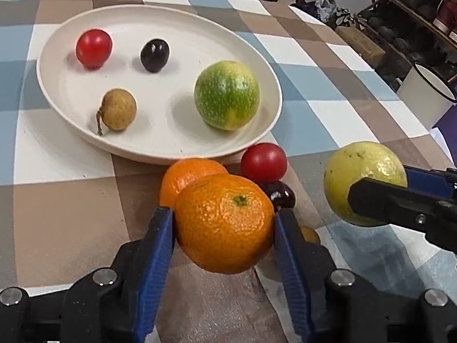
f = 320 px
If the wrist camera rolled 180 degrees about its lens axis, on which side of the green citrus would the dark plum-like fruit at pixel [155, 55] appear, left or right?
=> Right.
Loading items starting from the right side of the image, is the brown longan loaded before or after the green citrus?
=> After.
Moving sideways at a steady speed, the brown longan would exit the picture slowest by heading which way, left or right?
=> Right.
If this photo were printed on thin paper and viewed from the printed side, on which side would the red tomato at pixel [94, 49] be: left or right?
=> Left.
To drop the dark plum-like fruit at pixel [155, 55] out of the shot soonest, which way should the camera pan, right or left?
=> Right.
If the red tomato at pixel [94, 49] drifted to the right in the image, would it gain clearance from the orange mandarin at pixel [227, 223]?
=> No.
